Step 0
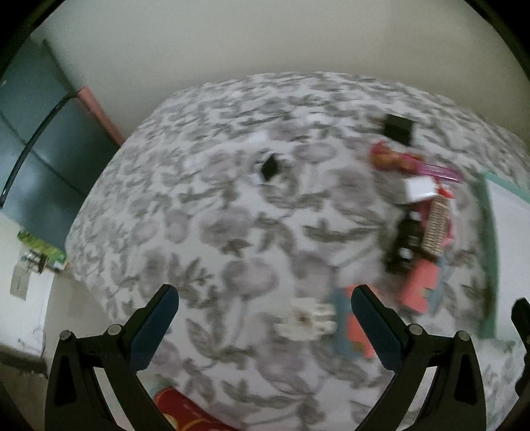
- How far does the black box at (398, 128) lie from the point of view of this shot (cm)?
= 23.3
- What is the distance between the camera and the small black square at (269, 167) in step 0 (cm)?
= 26.0
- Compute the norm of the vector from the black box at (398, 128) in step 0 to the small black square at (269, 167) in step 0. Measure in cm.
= 21.1
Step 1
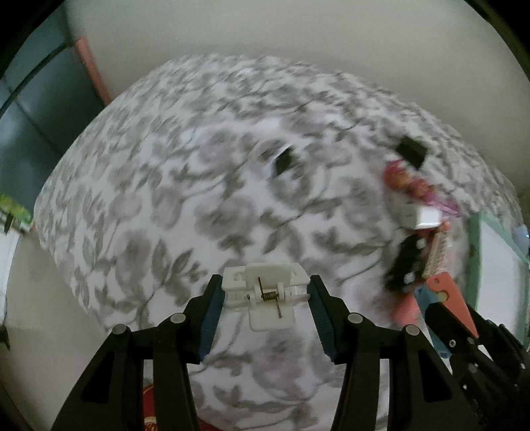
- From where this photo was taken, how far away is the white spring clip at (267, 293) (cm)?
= 10.0
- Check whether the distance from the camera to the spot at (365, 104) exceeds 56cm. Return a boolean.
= false
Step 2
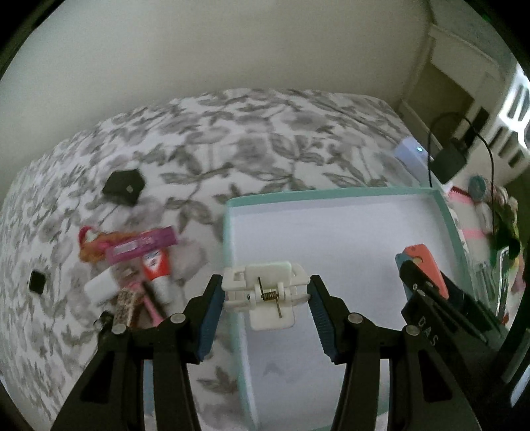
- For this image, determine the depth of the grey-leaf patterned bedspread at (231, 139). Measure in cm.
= 27.0
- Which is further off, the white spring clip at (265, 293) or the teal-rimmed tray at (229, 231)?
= teal-rimmed tray
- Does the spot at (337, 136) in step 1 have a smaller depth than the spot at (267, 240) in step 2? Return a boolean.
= false
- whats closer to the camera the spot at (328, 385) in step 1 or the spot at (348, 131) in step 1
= spot at (328, 385) in step 1
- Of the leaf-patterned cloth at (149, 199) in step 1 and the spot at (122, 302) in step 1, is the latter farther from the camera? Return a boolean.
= false
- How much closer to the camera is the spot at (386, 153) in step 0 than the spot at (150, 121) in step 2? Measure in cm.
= 9.4
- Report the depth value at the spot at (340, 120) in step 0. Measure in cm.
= 28.4
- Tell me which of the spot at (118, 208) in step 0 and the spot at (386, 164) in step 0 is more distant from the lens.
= spot at (118, 208) in step 0
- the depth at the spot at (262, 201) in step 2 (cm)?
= 20.1
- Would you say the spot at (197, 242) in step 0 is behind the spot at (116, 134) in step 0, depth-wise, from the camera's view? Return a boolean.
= false
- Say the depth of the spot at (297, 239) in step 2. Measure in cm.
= 20.6
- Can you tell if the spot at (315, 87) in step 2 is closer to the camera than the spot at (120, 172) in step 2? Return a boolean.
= false
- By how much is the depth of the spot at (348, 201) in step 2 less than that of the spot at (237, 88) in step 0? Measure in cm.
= 19.1
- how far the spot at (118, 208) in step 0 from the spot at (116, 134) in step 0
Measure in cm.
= 123.7
